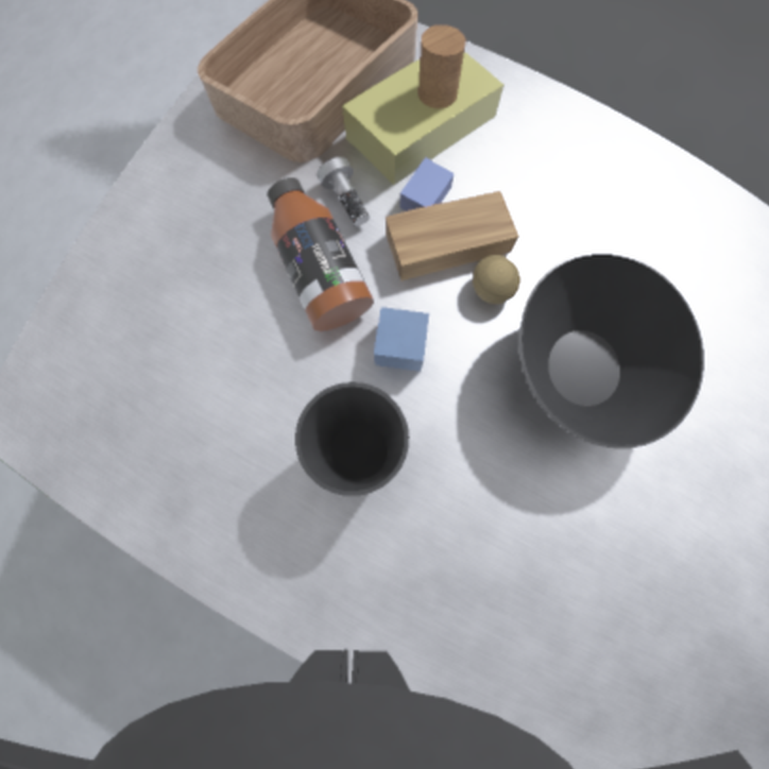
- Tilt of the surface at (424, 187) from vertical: 90°
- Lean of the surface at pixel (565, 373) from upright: 90°
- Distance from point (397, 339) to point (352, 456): 0.097 metres
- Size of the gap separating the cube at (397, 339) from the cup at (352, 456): 0.041 metres
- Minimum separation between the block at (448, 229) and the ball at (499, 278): 0.007 metres
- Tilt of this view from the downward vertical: 11°
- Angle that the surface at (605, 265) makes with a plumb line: 18°
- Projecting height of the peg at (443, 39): 0.069 metres
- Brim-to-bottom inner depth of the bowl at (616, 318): 0.074 metres
